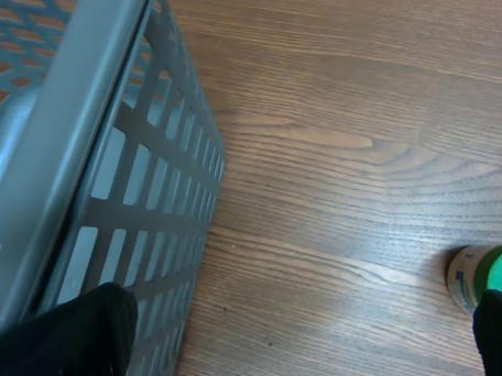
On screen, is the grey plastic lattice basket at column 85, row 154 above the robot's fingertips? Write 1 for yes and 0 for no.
1

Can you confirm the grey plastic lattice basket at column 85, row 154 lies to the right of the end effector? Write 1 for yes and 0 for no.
0

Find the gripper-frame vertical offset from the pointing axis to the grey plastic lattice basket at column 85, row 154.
up: 4.0 cm

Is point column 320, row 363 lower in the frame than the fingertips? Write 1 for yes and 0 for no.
1

